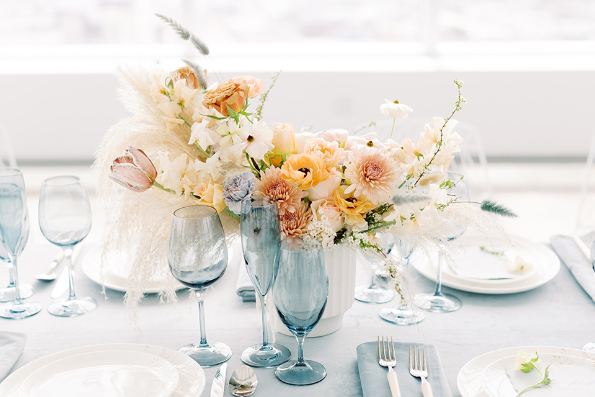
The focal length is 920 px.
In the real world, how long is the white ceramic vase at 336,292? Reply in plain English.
The length of the white ceramic vase at 336,292 is about 14 centimeters.

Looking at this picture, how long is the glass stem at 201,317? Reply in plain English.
At its longest, the glass stem at 201,317 measures roughly 8 centimeters.

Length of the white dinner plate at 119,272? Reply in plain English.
The object referred to as the white dinner plate at 119,272 is roughly 25 centimeters long.

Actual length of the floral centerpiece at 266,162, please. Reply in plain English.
End to end, the floral centerpiece at 266,162 spans about 56 centimeters.

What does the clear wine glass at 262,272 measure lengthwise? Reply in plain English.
The longest measurement of the clear wine glass at 262,272 is around 23 centimeters.

